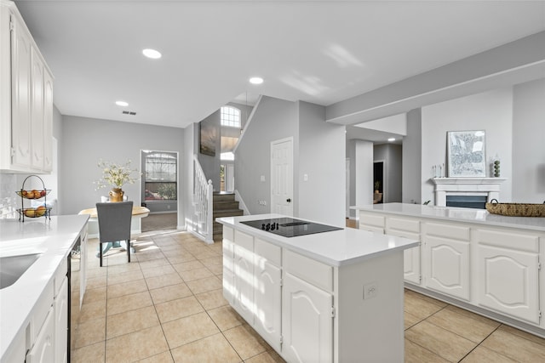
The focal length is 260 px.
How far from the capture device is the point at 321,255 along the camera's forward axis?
1.37 meters

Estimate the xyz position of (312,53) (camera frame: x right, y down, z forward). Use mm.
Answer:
(426, -1355, 2730)

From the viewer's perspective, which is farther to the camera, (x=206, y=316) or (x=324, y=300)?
(x=206, y=316)

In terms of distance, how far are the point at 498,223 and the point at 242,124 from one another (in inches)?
340

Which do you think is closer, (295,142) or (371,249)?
(371,249)

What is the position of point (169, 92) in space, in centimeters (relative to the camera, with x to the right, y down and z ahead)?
(-157, -137, 397)

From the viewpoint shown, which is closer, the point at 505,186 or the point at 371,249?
the point at 371,249

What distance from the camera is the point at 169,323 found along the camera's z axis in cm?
233

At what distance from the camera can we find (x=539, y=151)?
575 cm

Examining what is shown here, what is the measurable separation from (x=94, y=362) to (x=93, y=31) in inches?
106

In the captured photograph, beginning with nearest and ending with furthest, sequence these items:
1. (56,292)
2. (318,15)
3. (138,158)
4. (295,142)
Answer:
1. (56,292)
2. (318,15)
3. (295,142)
4. (138,158)

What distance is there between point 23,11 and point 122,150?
416cm

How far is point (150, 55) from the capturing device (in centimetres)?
278

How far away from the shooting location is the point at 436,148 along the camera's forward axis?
6586 mm

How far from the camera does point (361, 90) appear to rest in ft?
12.6

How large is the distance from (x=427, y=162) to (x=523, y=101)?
2.41 meters

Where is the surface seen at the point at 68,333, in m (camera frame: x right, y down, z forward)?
(-1.30, 0.97, 1.65)

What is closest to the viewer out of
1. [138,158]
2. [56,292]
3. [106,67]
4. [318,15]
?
[56,292]

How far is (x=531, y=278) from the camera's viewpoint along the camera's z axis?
2064 millimetres

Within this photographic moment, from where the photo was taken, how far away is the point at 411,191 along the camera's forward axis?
22.8ft

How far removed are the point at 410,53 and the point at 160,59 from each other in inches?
106

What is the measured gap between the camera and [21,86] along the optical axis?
1751mm

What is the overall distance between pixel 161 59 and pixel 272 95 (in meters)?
1.74
